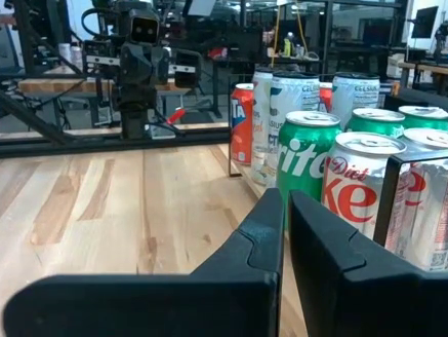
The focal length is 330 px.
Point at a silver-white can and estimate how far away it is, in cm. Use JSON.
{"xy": [357, 86], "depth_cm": 38.2}
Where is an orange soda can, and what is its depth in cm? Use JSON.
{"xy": [243, 94], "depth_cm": 49.4}
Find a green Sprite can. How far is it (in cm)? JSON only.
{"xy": [430, 117], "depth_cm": 35.3}
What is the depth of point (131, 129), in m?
0.701
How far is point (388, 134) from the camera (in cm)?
32.5
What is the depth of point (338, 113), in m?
0.402
